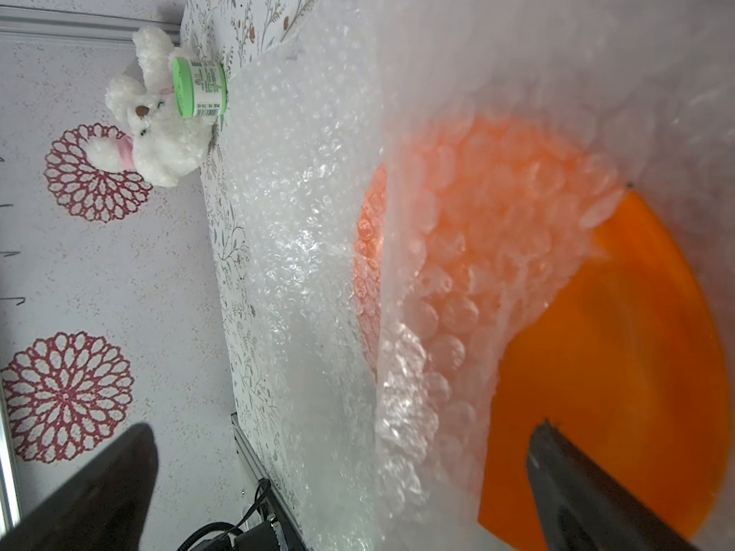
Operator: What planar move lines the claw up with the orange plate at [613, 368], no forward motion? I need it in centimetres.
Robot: right by 7.9 cm, up by 0.6 cm
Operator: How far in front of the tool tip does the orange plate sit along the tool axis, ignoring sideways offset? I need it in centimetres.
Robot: ~2.1 cm
